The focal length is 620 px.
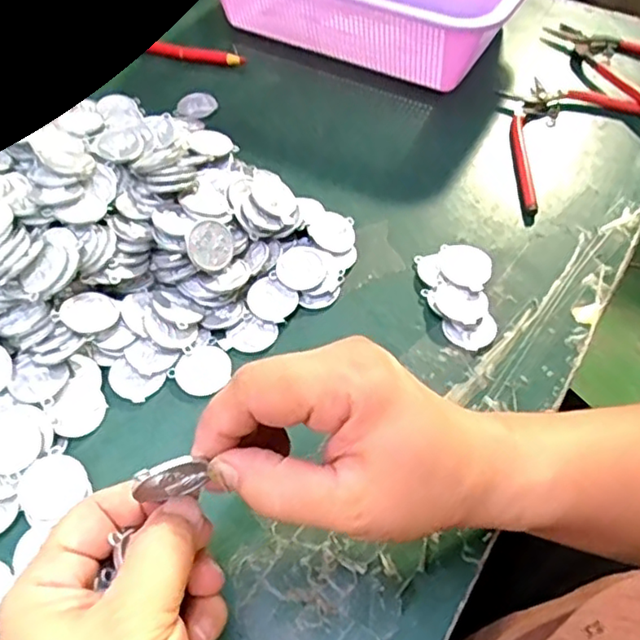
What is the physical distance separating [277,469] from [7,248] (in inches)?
8.56

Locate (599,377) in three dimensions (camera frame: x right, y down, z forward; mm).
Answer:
(548, 113, 1224)

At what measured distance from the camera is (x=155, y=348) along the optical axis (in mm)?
340

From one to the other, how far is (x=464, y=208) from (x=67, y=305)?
257mm

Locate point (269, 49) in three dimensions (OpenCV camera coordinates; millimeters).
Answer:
(-43, -229, 529)

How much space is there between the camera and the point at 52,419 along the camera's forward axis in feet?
1.022

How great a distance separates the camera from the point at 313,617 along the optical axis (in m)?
0.269

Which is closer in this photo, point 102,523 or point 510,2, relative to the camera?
point 102,523

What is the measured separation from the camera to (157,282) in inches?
14.31

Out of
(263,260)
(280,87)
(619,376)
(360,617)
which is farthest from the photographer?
(619,376)

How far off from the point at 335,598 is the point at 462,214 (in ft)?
0.837

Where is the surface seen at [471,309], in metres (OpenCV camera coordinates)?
(0.088, -0.006, 0.360)

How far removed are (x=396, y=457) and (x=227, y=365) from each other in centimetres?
15.1

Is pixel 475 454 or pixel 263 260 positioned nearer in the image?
pixel 475 454

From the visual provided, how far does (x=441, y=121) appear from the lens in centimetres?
47.8

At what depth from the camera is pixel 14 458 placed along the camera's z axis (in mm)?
297

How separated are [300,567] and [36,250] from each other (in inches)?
8.35

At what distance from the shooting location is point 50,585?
20.8 centimetres

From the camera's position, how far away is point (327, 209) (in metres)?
0.409

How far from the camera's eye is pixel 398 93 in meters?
0.495

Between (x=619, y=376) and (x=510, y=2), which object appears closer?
(x=510, y=2)

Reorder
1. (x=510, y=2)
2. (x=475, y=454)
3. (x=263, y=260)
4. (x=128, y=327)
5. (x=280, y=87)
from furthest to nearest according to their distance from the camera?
(x=280, y=87) > (x=510, y=2) > (x=263, y=260) > (x=128, y=327) > (x=475, y=454)

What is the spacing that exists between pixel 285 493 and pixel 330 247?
20.1 centimetres
